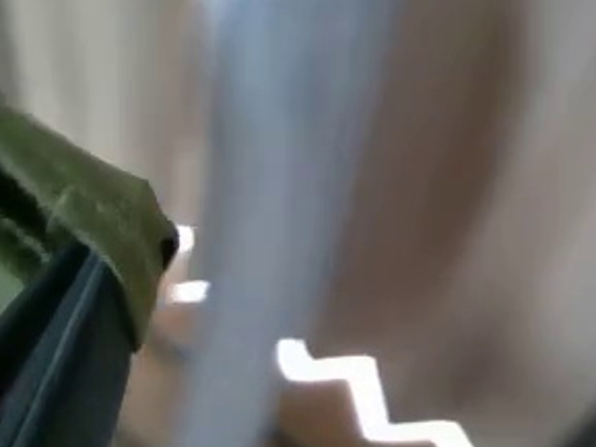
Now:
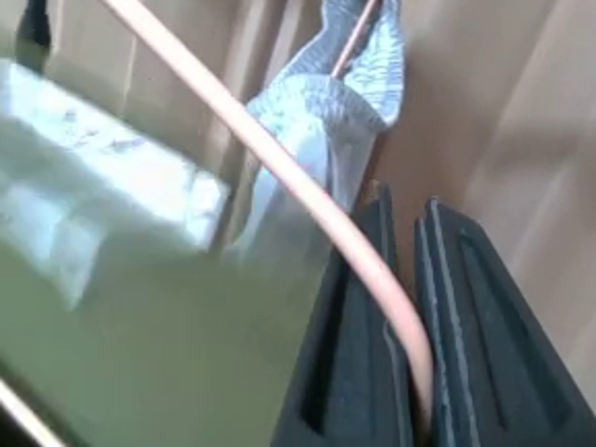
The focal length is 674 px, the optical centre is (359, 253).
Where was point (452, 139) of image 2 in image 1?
out of view
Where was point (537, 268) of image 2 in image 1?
out of view
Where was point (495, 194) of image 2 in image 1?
out of view
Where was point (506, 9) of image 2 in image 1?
out of view
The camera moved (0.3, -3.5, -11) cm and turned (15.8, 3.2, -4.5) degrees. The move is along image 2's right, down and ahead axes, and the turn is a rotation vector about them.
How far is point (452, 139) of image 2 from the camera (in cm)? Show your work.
Match in image 1: out of view, so can't triangulate
Depth ~ 72.9 cm
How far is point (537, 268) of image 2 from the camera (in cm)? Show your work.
Match in image 1: out of view, so can't triangulate
Depth ~ 73.4 cm
